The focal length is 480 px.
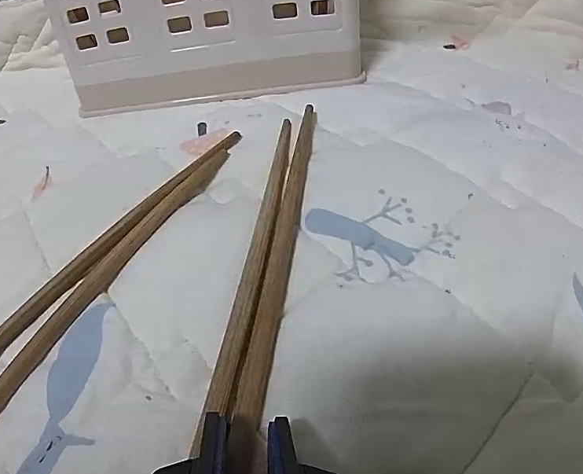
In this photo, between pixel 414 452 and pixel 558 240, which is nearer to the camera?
pixel 414 452

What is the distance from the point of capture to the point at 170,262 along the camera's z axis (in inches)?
7.22

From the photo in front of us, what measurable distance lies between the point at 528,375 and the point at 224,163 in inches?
6.51

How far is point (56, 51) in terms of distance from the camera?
36.2 cm

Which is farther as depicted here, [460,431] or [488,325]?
[488,325]

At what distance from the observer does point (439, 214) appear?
0.194 m

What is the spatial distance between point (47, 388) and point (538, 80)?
34.6 cm

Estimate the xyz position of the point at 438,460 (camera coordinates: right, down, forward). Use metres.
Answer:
(0.041, 0.059, 0.117)

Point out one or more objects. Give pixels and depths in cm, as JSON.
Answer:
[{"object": "beige holder", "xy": [199, 4], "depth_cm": 25.5}, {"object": "quilted cloth", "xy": [516, 214], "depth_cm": 19.1}]

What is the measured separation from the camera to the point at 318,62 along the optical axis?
287 mm

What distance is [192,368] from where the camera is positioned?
146 mm

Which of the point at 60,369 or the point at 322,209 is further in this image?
the point at 322,209

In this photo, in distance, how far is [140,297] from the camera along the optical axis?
171 millimetres

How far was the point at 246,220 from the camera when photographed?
0.653 feet

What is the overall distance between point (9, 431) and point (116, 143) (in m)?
0.183

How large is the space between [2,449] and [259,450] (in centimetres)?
8.5

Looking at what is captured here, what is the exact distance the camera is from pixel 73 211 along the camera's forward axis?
0.219m

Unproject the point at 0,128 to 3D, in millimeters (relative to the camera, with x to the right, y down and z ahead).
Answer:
(-215, -90, 313)
